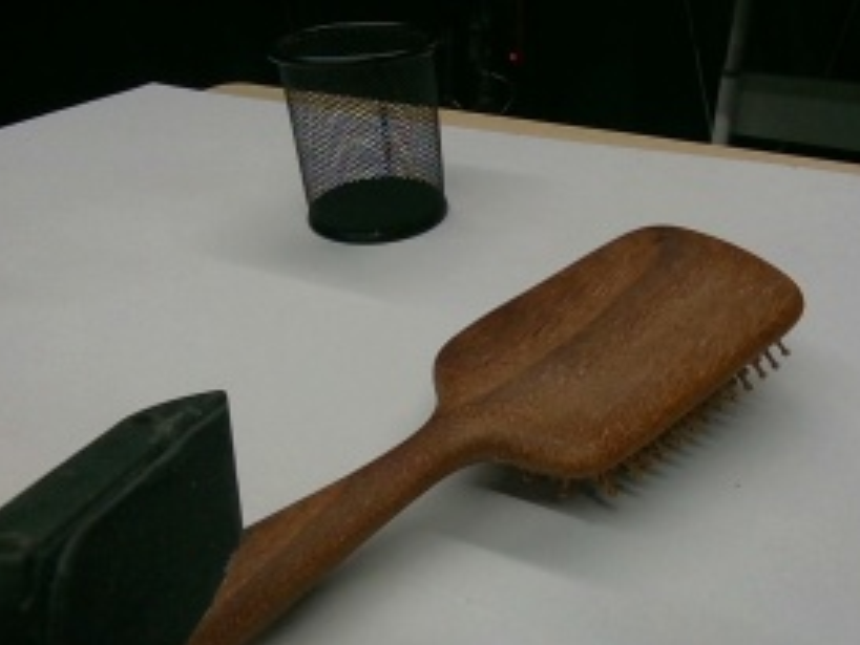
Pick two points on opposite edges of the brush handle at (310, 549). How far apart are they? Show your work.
Real span: about 2.2 cm
Opposite edges: (279, 511), (329, 572)
Span in pixels = sqrt((329 - 279)^2 + (572 - 511)^2) = 79 px
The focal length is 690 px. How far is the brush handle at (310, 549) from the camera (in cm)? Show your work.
Distance from the camera = focal length * real span / span in pixels = 690 * 2.2 / 79 = 19.2 cm
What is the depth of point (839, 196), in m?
0.416
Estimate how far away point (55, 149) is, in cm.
51.5
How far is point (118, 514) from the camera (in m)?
0.062
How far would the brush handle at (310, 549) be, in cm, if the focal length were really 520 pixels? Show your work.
Distance from the camera = focal length * real span / span in pixels = 520 * 2.2 / 79 = 14.5 cm
